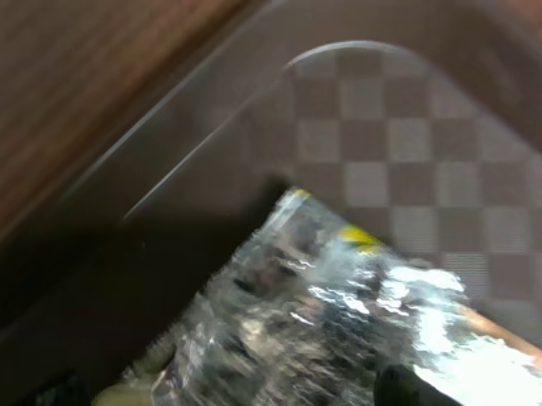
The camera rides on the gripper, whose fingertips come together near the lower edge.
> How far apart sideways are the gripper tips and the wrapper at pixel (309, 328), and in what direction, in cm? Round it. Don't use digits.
Two centimetres right
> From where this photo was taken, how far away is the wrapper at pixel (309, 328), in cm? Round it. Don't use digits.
Eleven centimetres
